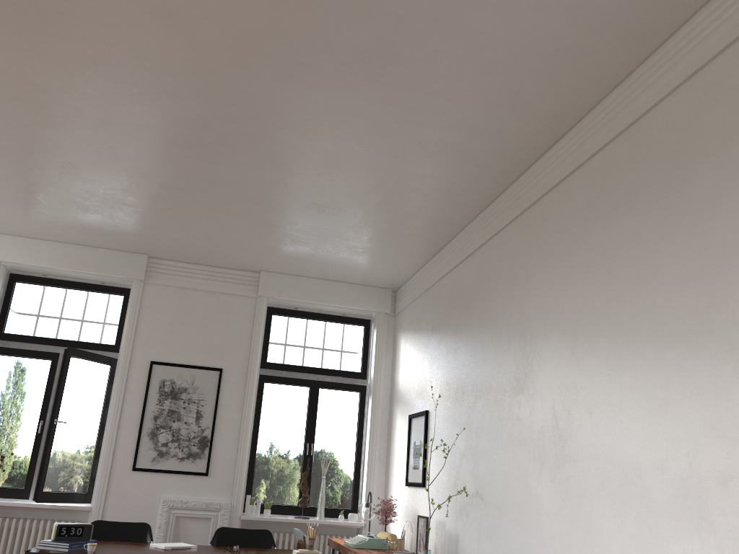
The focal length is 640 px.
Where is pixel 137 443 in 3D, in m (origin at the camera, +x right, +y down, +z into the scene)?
(-2.79, 1.83, 7.68)

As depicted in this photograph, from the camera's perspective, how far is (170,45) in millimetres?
4132

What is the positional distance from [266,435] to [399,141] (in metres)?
4.78

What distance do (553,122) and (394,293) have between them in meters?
4.62

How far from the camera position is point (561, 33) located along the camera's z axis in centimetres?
378

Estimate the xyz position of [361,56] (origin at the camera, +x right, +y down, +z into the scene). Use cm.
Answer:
(-5, -151, 411)

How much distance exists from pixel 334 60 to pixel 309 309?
513 cm

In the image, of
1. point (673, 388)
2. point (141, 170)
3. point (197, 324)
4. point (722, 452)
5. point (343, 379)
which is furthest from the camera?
point (343, 379)

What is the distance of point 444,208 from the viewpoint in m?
6.25

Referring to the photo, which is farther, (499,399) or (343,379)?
(343,379)

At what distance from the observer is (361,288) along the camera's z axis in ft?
28.8

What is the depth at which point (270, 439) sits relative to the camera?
8374 millimetres

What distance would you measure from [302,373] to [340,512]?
1878 millimetres

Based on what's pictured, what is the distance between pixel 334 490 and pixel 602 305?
17.6 feet

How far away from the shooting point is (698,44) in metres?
3.48

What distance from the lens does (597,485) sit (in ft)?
12.7

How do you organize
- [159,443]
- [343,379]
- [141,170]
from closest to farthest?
[141,170] < [159,443] < [343,379]

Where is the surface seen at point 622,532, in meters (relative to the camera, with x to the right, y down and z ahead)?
(1.42, 1.36, 3.59)

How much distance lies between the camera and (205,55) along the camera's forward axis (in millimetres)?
4213

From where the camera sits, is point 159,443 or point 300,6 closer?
point 300,6

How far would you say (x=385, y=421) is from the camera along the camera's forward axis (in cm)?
852

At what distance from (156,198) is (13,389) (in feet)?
10.9
